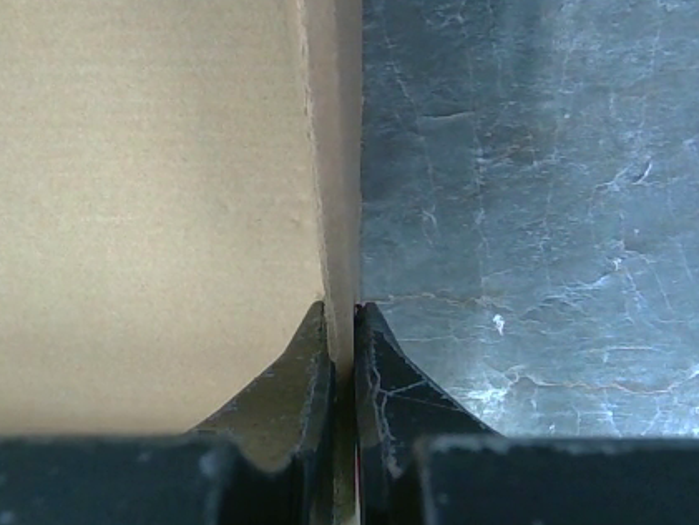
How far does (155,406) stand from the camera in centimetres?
19.9

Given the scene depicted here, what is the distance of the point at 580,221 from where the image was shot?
0.502 ft

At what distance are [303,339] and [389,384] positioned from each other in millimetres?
26

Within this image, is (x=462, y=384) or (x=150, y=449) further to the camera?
(x=462, y=384)

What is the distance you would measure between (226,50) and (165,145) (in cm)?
2.8

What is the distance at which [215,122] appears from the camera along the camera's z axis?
0.15 metres

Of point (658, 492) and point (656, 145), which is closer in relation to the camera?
point (658, 492)

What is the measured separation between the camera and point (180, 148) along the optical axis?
6.06 inches

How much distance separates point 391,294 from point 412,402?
0.08 m

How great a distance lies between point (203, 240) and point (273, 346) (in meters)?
0.04

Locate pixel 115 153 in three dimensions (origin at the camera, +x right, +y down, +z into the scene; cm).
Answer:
(-5.7, -2.6, 15.7)

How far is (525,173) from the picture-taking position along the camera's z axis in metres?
0.15

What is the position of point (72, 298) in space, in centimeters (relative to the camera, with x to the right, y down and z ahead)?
(-7.8, 1.0, 18.1)

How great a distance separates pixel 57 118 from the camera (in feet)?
0.51

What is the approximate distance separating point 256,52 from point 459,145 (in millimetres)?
50

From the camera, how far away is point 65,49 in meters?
0.14

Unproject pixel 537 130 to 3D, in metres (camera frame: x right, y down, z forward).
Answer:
(0.042, -0.029, 0.144)

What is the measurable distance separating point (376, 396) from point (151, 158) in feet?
0.31

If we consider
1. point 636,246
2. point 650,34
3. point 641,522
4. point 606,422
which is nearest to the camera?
point 641,522

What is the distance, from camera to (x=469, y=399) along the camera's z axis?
0.606 ft

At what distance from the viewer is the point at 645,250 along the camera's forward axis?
154mm

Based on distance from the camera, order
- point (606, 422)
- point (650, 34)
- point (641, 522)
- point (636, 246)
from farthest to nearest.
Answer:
1. point (606, 422)
2. point (636, 246)
3. point (650, 34)
4. point (641, 522)

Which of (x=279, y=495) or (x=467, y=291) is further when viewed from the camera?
(x=467, y=291)
